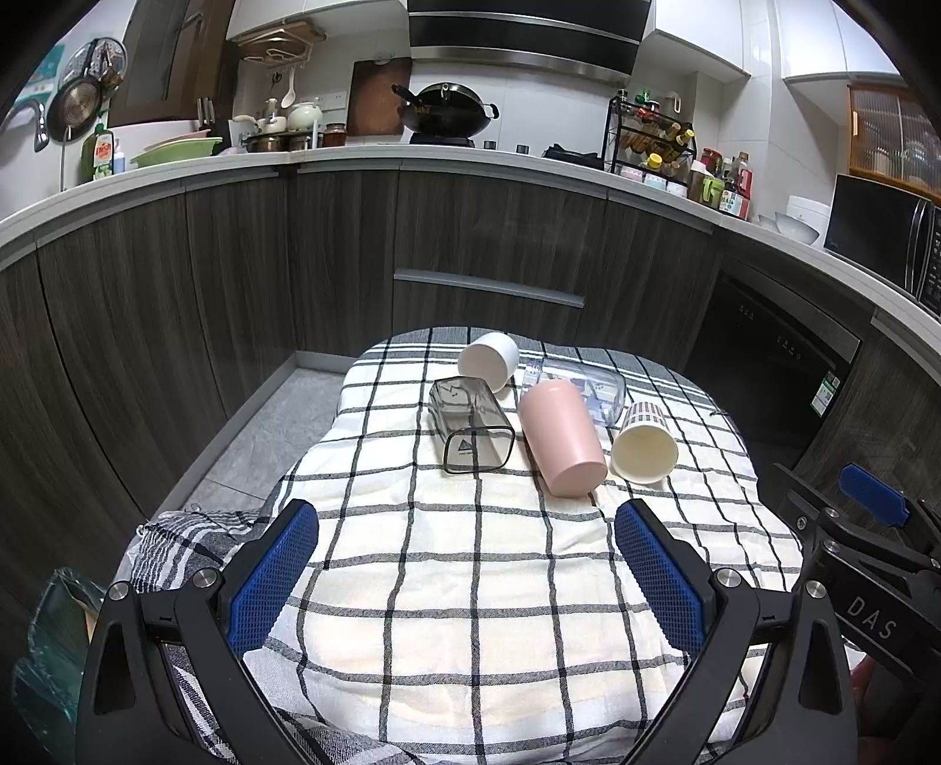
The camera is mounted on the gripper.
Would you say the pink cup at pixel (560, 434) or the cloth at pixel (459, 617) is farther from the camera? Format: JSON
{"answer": "pink cup"}
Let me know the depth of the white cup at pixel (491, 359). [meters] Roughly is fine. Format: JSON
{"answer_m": 0.44}
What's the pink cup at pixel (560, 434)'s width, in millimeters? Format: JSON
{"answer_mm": 66}
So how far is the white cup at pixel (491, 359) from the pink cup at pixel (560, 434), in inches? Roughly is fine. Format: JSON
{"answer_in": 6}
